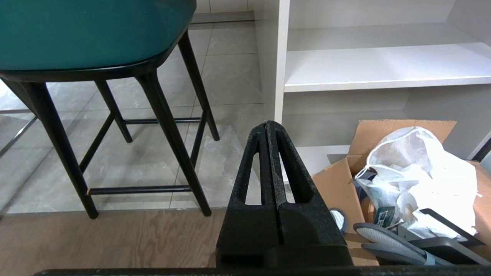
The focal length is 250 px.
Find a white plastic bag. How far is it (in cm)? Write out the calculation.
Location: (425, 179)
Edges: (375, 147), (473, 225)
Size in the image = sqrt((473 - 375)**2 + (225 - 147)**2) = 125 px
True size ~ 25.9 cm
Depth = focal length * true size / size in the image = 250 * 25.9 / 125 = 51.8 cm
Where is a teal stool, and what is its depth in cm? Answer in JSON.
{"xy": [79, 40], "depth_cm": 39.5}
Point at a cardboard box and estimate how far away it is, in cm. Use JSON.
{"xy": [333, 180], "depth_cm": 65.8}
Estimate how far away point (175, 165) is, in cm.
97.0
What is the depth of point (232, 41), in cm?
179.9
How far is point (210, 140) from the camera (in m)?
1.064
